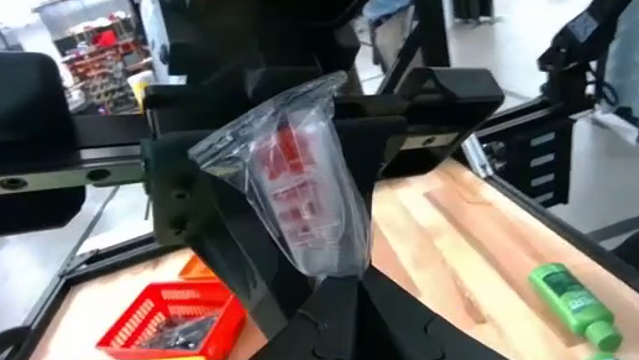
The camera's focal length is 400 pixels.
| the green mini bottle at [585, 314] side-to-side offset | 9 in to the right. |
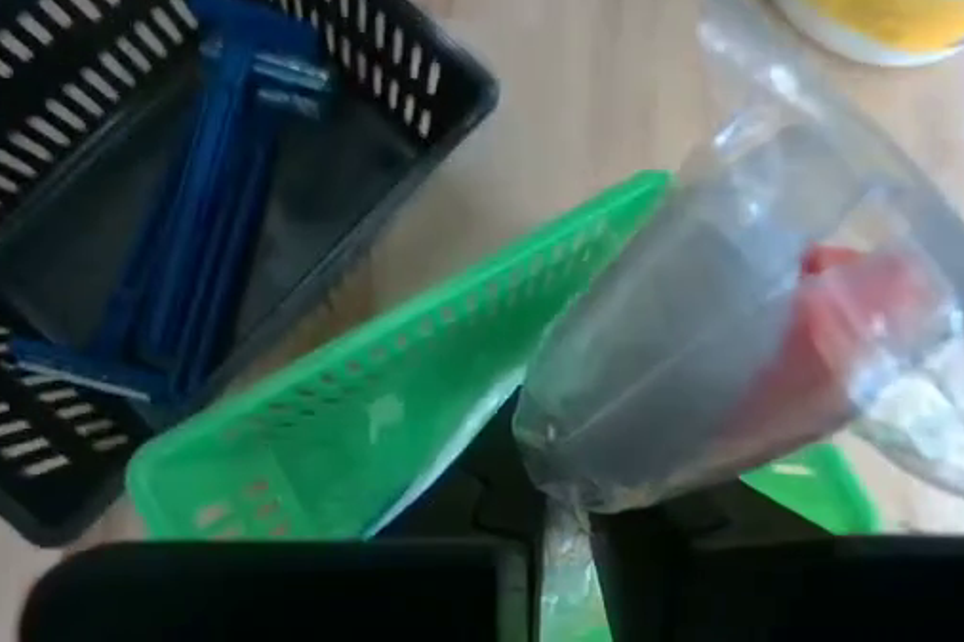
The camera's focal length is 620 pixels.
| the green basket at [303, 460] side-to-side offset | 3 in to the left. |
